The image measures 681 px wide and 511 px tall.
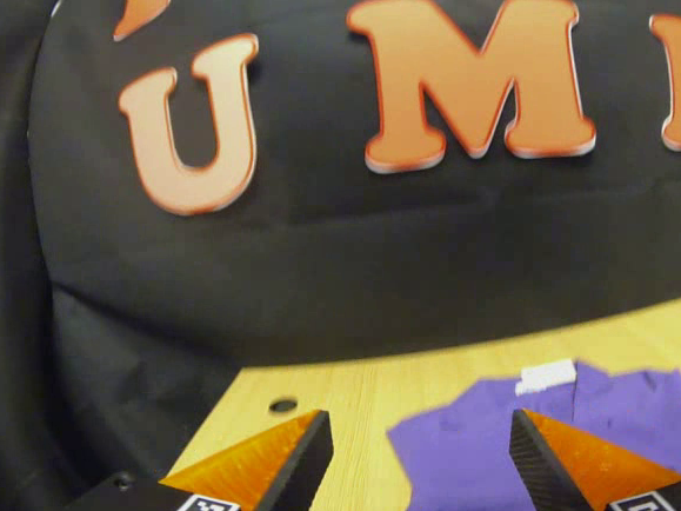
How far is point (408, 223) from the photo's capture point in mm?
583

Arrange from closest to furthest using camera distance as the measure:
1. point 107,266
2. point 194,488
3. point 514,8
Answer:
point 194,488
point 514,8
point 107,266

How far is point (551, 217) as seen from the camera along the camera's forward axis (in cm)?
53.1

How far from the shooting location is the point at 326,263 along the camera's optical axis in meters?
0.638

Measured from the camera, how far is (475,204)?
0.552 metres

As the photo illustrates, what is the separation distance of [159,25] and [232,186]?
0.433m

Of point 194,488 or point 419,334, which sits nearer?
point 194,488

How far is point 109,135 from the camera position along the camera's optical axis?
64.6 cm

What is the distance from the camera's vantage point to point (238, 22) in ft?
1.711

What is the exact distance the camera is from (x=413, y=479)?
36.5cm

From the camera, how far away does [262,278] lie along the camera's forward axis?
0.674 m

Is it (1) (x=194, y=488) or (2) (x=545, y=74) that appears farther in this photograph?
(2) (x=545, y=74)

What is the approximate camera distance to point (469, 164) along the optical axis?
530 mm

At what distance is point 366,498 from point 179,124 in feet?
2.337

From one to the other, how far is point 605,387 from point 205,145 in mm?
778

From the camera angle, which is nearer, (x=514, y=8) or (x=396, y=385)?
(x=514, y=8)

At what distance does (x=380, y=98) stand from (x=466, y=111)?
12.9 cm

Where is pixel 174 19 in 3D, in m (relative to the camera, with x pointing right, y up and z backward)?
(-0.356, 0.507, -0.542)

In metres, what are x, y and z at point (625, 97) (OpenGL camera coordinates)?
(0.437, 0.299, -0.424)

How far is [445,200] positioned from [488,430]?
1.278 feet

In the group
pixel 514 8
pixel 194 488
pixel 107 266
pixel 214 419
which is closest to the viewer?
pixel 194 488

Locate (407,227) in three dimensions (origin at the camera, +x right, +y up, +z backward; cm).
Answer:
(10.5, 5.0, -58.7)

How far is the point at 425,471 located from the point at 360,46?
670 mm
